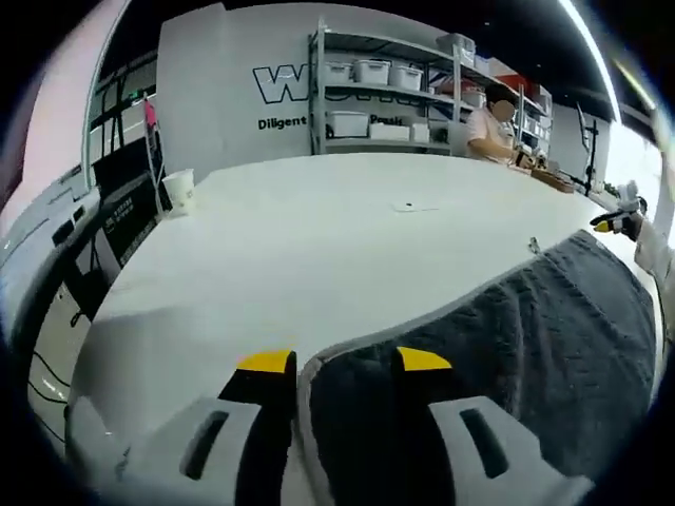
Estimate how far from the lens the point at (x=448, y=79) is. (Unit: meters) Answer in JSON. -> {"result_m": 2.051}
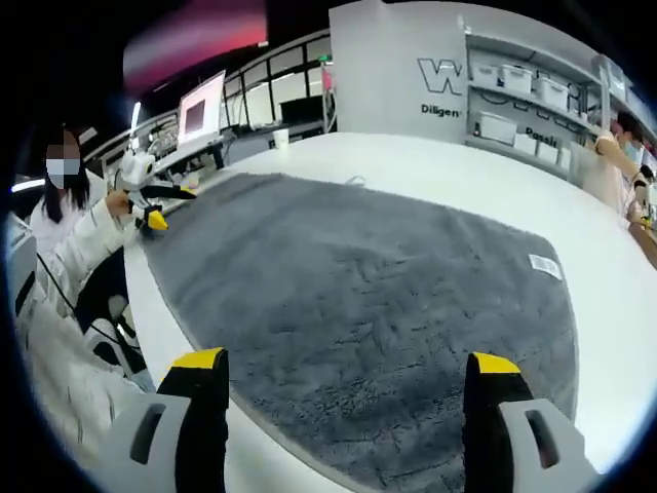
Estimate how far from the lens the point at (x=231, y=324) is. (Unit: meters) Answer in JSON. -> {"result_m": 0.185}
